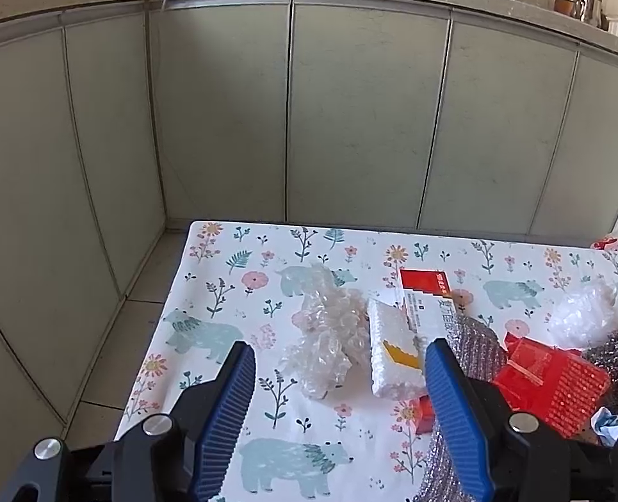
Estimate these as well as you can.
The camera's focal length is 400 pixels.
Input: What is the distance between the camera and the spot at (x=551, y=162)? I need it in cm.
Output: 101.3 cm
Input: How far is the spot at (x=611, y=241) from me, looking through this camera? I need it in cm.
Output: 92.6 cm
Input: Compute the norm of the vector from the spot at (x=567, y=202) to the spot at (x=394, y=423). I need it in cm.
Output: 119.6 cm
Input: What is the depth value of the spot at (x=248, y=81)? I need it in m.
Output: 0.931 m
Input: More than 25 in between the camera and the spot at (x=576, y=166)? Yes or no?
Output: yes
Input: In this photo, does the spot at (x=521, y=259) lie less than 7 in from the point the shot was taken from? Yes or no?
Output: no
